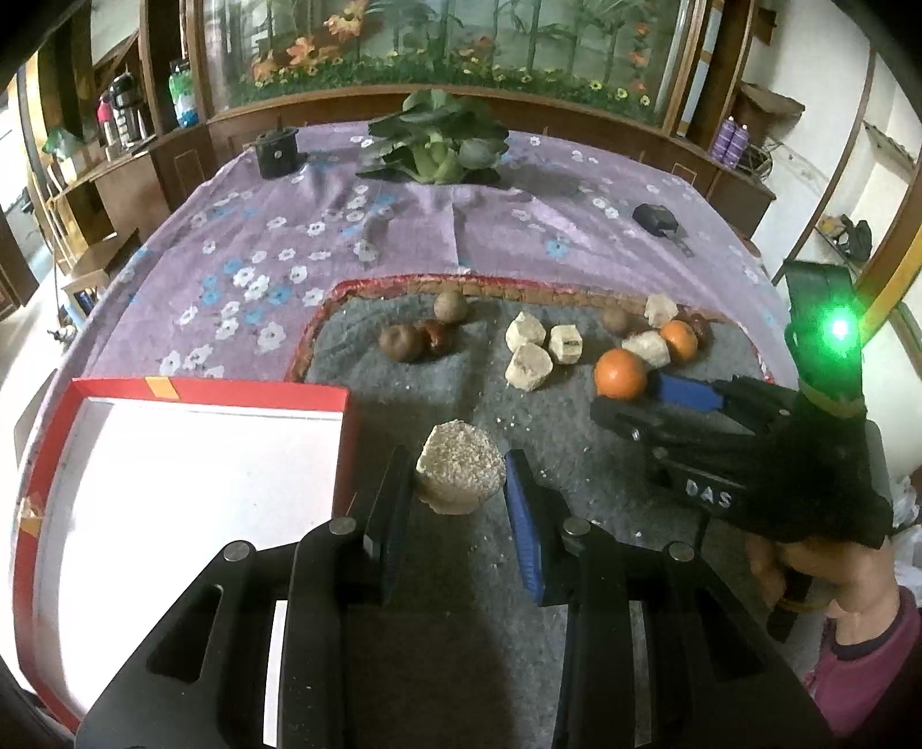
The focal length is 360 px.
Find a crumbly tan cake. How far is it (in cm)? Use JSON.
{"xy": [459, 472], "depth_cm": 10.8}
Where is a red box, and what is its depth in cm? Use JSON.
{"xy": [201, 392], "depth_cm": 17.1}
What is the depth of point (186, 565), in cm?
12.2
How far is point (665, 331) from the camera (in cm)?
23.3
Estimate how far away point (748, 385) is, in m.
0.168
